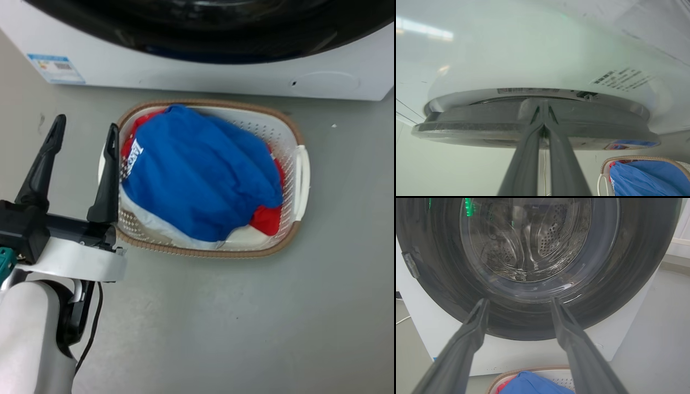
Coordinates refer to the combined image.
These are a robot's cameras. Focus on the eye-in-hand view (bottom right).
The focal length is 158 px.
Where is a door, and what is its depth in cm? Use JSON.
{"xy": [446, 288], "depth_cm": 31.0}
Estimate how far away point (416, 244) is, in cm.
25.7
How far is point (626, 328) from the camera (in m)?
0.485
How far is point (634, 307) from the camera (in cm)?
43.7
